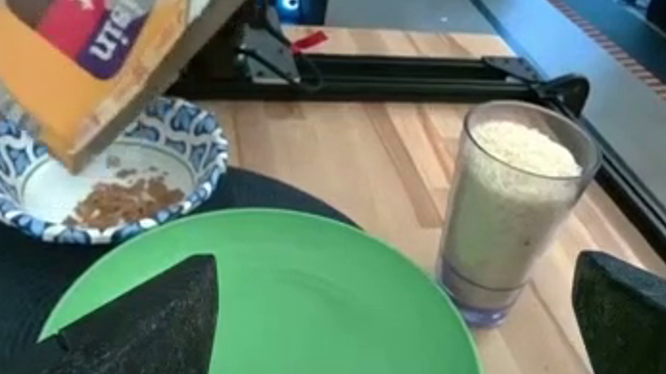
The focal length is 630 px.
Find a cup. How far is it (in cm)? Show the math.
Position in the image: (519, 183)
Edge pixels: (453, 180), (551, 241)
Span in pixels = sqrt((551 - 453)^2 + (241 - 180)^2) = 115 px
Physical span: about 7.2 cm
Depth = focal length * physical span / span in pixels = 630 * 7.2 / 115 = 39.4 cm
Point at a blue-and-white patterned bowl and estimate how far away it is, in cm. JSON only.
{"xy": [29, 192], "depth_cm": 47.0}
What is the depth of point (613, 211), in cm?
59.6
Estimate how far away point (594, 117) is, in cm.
249.3
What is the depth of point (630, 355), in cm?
8.9
